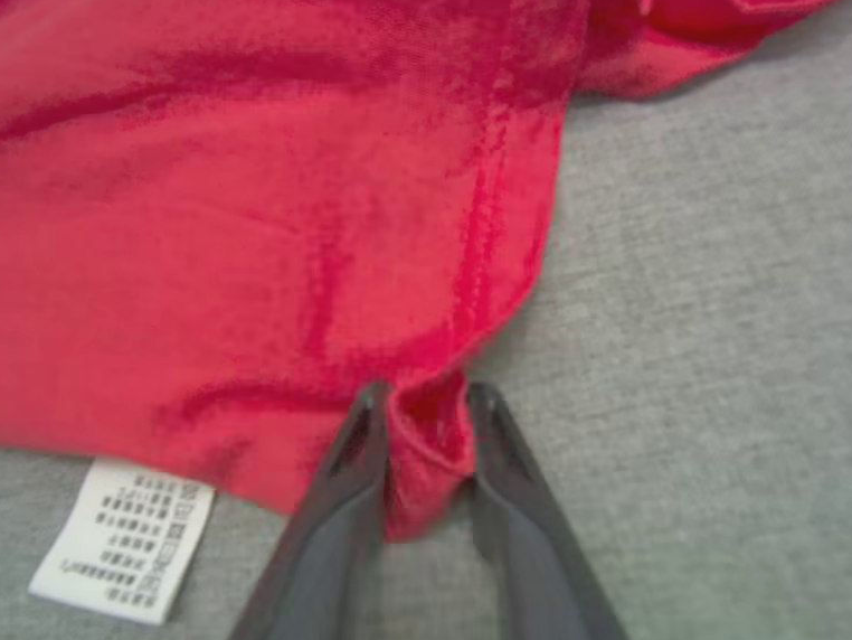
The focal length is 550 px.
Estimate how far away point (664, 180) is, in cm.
10.6
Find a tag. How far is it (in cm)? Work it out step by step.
Pixel: (122, 540)
Opposite edges: (98, 612), (146, 469)
Apparent size = √((146 - 98)² + (612 - 469)²) = 151 px
Actual size ≈ 2.4 cm
Distance = focal length × actual size / apparent size = 550 × 2.4 / 151 = 8.7 cm
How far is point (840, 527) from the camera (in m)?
0.076
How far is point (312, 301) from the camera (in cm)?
10.2
